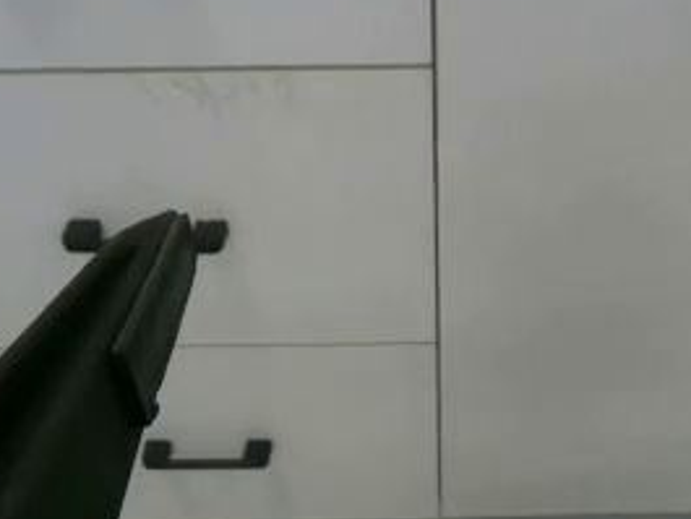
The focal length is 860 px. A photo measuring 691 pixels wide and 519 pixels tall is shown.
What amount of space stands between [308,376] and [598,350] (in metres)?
0.217

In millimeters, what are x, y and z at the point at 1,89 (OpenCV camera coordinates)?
(-199, -98, 534)

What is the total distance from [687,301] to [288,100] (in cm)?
30.6

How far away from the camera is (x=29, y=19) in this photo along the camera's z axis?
50.6cm

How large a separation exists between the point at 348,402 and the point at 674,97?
0.332 meters

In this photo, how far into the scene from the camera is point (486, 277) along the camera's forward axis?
1.912 feet

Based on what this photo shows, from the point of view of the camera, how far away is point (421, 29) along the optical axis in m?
0.484

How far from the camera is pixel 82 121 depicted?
541 millimetres

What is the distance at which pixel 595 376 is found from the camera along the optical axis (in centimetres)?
62.9

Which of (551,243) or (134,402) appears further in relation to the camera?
(551,243)

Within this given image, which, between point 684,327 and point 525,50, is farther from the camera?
point 684,327

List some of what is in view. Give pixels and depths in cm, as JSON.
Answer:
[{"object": "drawer fronts", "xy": [95, 173], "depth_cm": 56.2}]

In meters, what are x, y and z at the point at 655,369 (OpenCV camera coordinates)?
(0.234, 0.083, 0.620)

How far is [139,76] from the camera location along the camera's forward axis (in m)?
0.518

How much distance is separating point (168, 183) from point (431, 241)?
0.172 m

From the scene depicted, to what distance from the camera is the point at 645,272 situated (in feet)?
1.864

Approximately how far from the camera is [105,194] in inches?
22.46

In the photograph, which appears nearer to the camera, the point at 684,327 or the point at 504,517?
the point at 684,327
